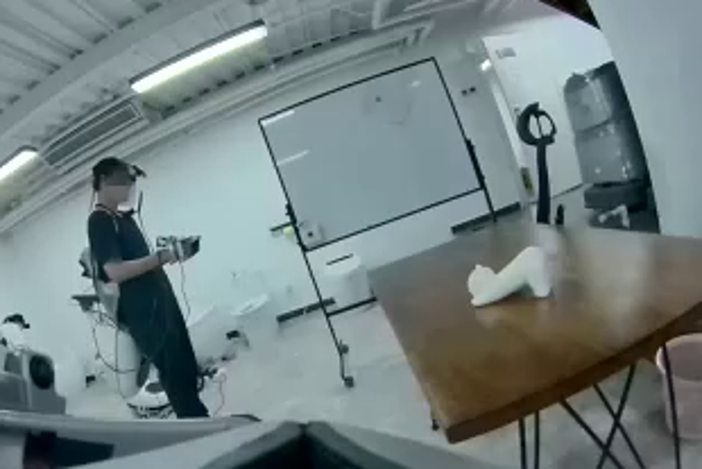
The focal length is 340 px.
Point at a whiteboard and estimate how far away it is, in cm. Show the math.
Position in the image: (365, 152)
Edge pixels: (347, 88), (393, 218)
Apparent size = √((393 - 347)² + (218 - 88)²) = 138 px
Actual size ≈ 85.6 cm
Distance = focal length × actual size / apparent size = 340 × 85.6 / 138 = 210.9 cm
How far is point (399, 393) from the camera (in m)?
1.718
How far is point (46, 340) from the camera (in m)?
3.921
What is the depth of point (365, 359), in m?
2.271
